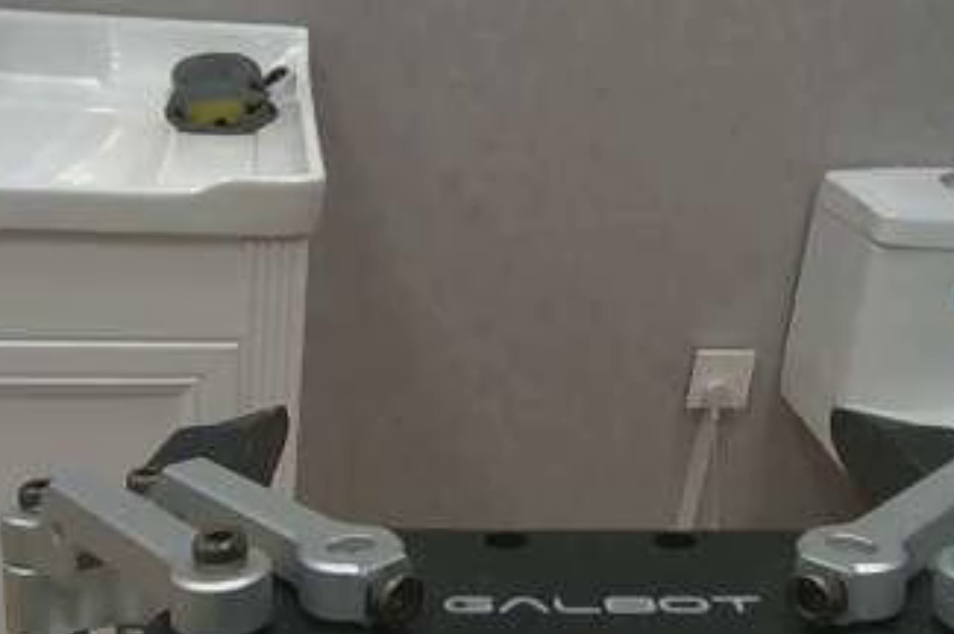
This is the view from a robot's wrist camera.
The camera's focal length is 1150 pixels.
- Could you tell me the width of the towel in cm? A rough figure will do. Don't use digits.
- ten centimetres
